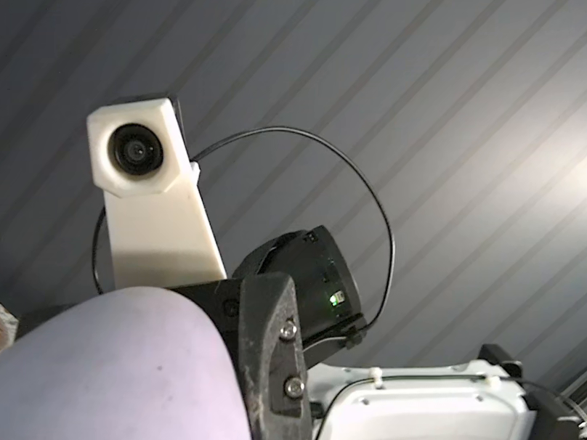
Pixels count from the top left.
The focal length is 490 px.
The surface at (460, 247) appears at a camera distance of 72.3 centimetres.
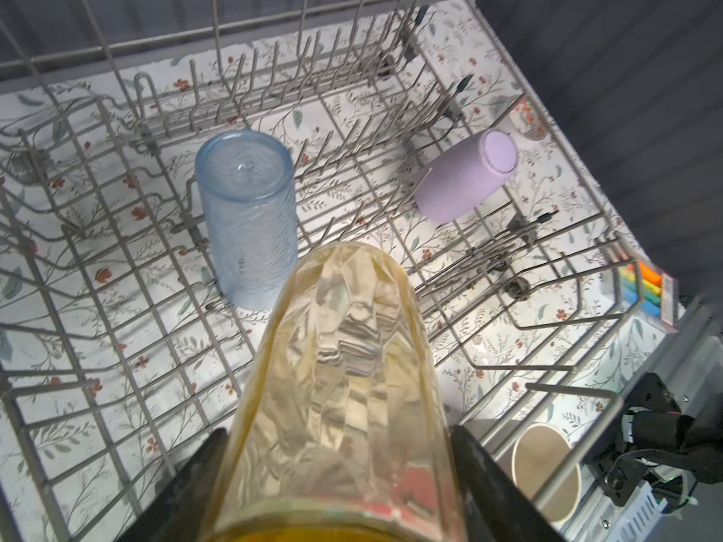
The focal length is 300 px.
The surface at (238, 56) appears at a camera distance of 42.8 centimetres.
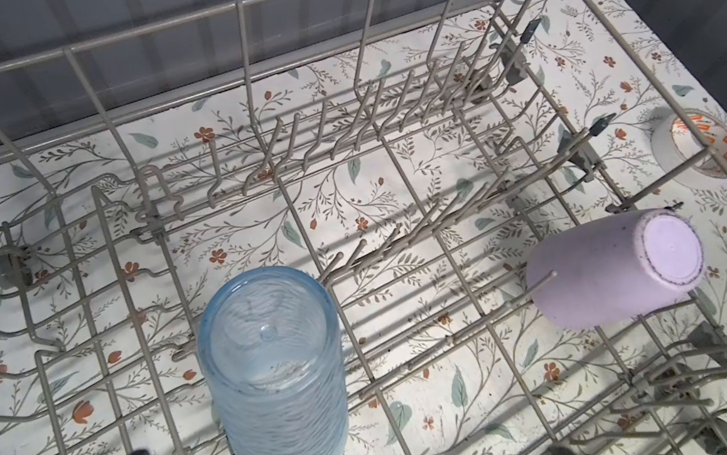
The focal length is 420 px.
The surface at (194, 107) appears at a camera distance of 43.9 centimetres.
